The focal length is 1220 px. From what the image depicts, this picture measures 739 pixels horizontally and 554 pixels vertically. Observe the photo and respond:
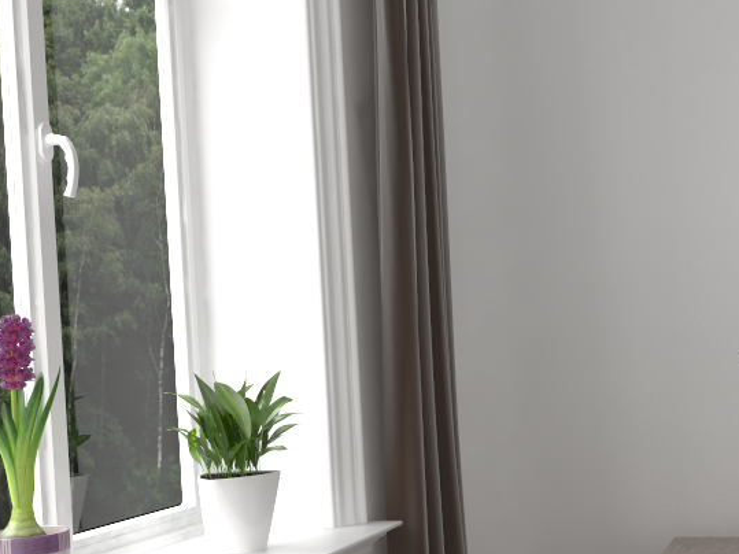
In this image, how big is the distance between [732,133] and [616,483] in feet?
3.24

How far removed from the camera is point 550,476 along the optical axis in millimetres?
3327

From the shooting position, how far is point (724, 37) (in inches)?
126

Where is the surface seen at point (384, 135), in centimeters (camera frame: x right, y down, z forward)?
(4, -32, 279)

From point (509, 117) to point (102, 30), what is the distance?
1.25m

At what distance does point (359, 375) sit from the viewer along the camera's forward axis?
2.78 meters

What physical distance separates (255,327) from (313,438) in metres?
0.28

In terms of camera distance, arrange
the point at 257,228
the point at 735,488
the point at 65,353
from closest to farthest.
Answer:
1. the point at 65,353
2. the point at 257,228
3. the point at 735,488

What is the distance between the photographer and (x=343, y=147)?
2.76 metres

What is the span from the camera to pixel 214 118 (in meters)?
2.80

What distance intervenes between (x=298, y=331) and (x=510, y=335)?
0.87 meters

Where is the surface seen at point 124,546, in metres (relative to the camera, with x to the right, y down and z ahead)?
(-0.49, 0.54, 2.44)

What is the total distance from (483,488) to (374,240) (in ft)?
2.91

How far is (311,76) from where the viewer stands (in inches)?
107

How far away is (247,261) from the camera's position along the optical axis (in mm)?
2762

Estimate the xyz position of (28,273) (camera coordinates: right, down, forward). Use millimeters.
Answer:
(-610, -3, 2253)

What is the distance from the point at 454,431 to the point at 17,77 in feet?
4.51

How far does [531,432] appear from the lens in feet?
11.0

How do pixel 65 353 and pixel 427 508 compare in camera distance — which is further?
pixel 427 508

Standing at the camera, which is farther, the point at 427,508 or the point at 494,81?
the point at 494,81

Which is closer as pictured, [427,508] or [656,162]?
[427,508]

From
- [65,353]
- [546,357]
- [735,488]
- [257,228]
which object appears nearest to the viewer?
[65,353]

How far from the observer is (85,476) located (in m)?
2.39
